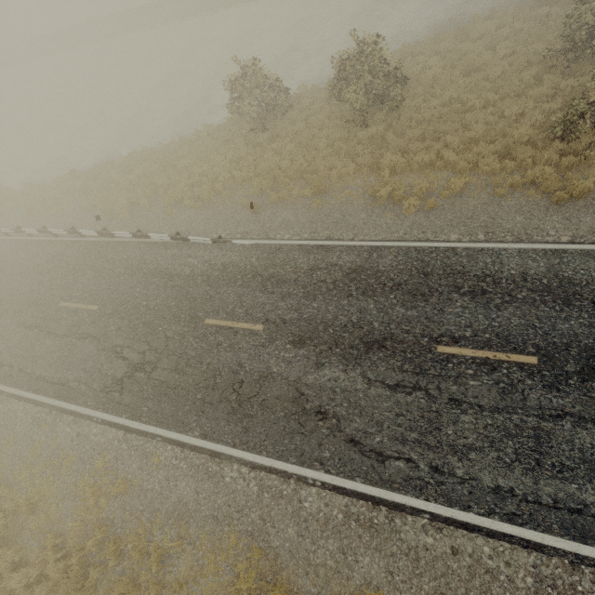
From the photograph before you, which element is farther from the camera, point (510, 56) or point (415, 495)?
point (510, 56)

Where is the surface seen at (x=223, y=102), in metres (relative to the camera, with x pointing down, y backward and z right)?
(-12.87, -19.66, -4.88)

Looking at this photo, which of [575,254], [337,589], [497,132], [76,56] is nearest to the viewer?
[337,589]

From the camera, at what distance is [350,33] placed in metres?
11.5

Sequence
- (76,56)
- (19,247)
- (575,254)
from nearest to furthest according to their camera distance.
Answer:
(575,254)
(19,247)
(76,56)

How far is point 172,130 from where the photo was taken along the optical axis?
63.8 ft

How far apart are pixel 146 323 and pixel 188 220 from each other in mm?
5371

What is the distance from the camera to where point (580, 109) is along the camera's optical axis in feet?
34.1

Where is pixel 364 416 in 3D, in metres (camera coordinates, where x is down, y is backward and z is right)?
(3.08, -7.66, 1.74)

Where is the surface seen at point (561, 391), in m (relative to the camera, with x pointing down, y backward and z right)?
(2.17, -6.84, 6.08)

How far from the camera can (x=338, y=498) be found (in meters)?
7.12

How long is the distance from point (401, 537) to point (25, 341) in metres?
15.0

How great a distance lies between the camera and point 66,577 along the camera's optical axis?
791 centimetres

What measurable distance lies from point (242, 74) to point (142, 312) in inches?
452

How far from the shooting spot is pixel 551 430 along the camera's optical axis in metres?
6.56

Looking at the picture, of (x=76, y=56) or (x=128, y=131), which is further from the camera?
(x=76, y=56)

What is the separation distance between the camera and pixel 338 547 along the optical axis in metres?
6.71

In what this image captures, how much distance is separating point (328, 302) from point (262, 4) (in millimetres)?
32746

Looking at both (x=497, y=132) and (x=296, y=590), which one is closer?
(x=296, y=590)

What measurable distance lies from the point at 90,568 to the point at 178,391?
15.0ft

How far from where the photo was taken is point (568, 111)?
9.73 meters

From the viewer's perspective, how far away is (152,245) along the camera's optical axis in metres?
13.3

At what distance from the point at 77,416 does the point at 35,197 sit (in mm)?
14813
